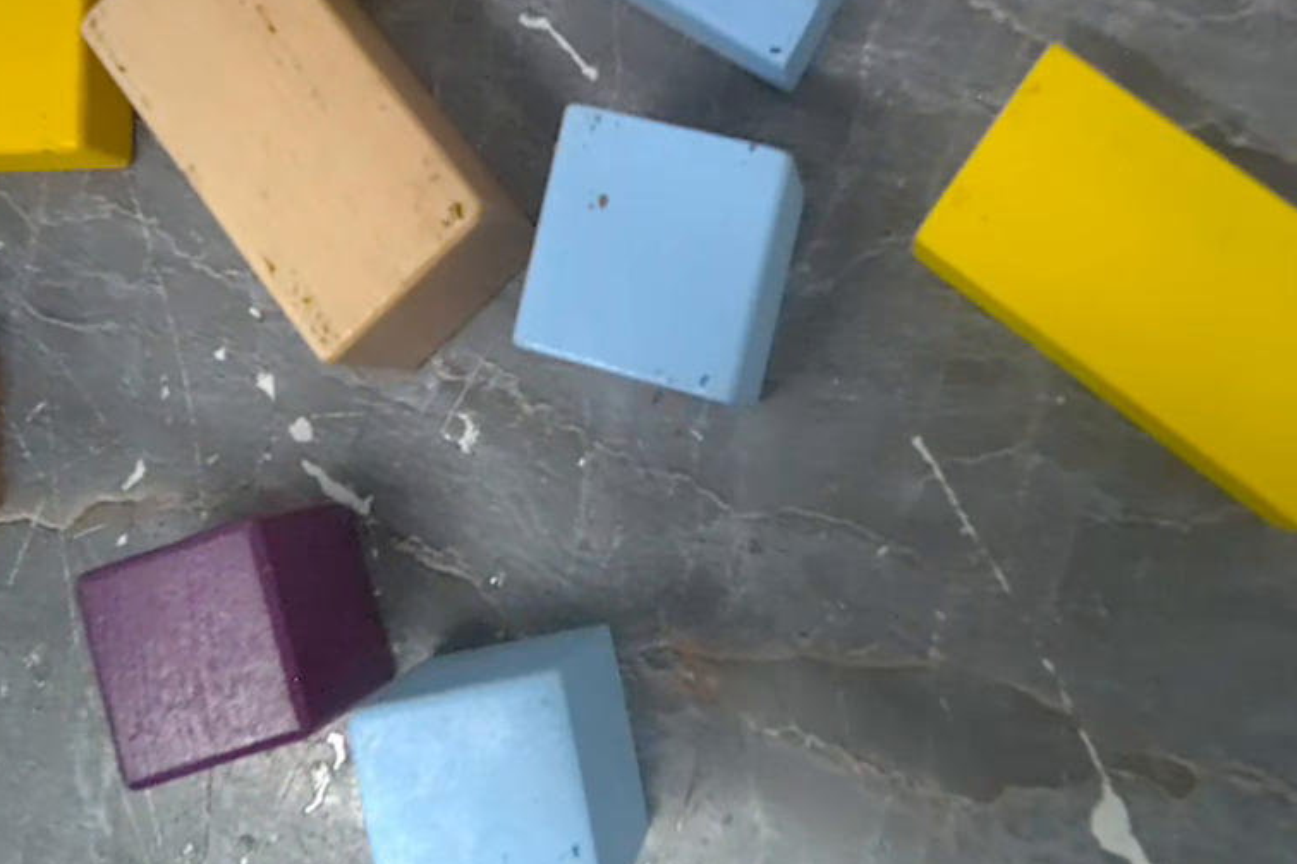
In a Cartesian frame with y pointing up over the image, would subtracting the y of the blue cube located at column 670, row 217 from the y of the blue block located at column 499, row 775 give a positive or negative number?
Negative
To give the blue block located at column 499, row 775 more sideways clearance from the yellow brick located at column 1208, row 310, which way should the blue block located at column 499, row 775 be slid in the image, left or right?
Left
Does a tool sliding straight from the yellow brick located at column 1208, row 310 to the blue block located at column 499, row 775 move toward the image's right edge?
No
